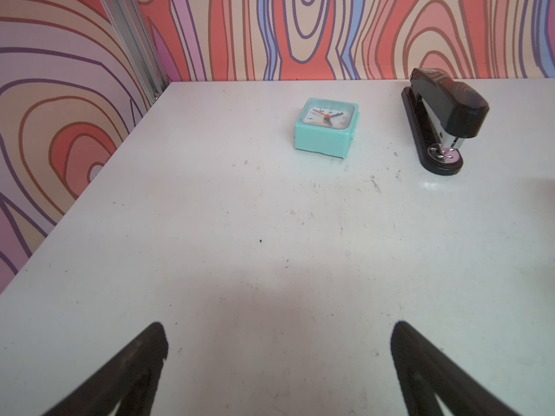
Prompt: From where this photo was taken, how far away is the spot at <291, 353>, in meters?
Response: 0.150 m

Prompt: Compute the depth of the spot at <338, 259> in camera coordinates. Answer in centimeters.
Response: 18.5 cm

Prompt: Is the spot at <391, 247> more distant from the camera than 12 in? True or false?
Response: False

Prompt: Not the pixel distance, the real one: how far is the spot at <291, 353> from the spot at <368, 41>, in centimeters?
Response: 40.5 cm

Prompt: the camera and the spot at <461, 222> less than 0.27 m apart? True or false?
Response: True

